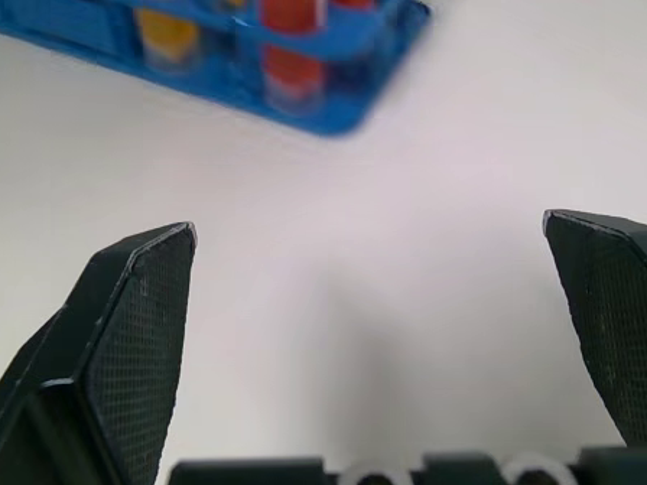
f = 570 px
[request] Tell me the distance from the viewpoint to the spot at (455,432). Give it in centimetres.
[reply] 16.6 centimetres
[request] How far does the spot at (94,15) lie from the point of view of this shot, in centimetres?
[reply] 26.6 centimetres
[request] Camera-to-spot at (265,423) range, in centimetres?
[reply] 17.1 centimetres
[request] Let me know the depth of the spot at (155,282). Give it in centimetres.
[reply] 8.3 centimetres
